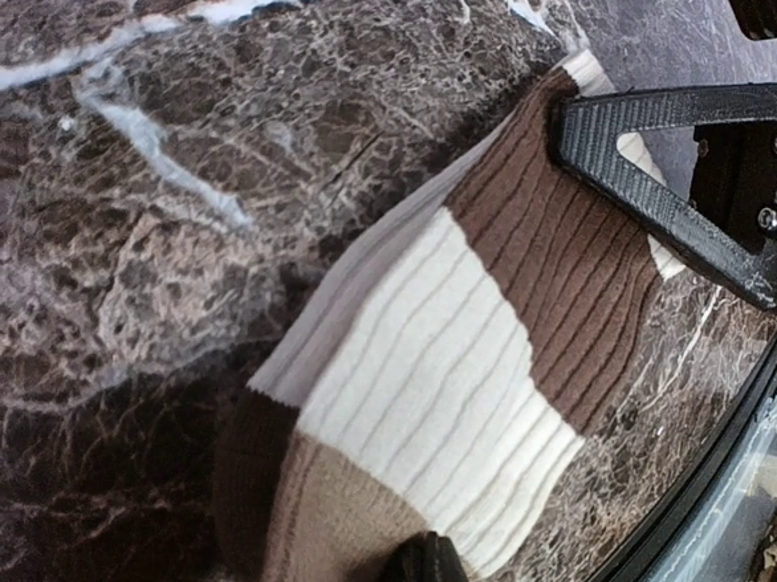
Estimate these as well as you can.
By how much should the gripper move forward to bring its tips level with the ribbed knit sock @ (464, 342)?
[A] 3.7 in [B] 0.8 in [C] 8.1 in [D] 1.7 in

B

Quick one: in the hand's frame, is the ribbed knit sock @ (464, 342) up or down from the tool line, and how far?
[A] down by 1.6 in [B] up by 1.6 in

B

